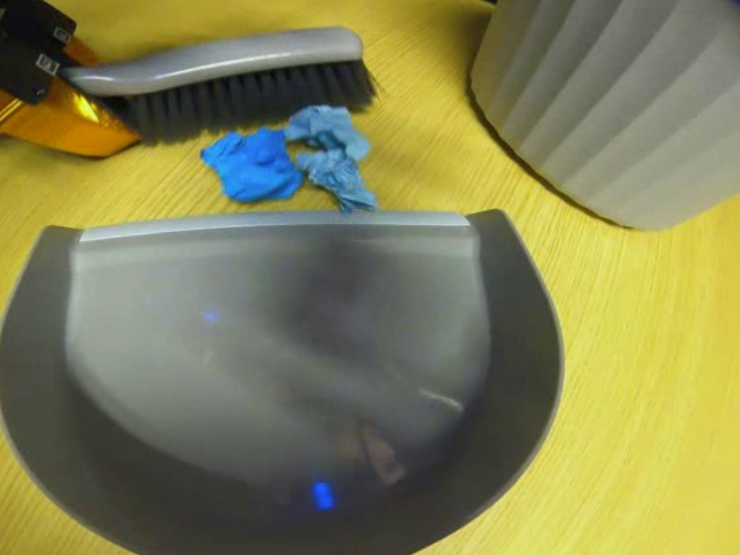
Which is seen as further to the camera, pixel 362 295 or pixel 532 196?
pixel 532 196

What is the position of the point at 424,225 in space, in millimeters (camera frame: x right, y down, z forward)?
(25, -27, 194)

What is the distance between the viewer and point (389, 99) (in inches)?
10.86

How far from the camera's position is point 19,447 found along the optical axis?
0.292 feet

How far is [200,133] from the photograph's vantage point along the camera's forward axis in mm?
235

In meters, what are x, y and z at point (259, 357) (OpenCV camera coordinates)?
(-0.044, 0.036, 0.166)

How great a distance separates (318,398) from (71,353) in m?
0.108

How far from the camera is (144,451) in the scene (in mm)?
133

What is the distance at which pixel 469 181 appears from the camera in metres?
0.252

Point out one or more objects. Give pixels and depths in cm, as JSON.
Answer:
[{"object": "dustpan", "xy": [282, 357], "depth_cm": 16.8}, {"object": "scraps", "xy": [282, 158], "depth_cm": 22.4}]

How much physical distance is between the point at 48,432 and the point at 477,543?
7.85 inches

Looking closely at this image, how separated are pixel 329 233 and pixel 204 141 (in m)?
0.120

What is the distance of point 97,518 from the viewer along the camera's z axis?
90mm

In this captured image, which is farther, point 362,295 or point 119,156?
point 119,156

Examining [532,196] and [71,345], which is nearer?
[71,345]

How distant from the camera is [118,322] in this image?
0.521ft

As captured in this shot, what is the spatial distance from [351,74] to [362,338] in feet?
0.582

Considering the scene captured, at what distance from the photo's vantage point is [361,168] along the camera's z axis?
244mm
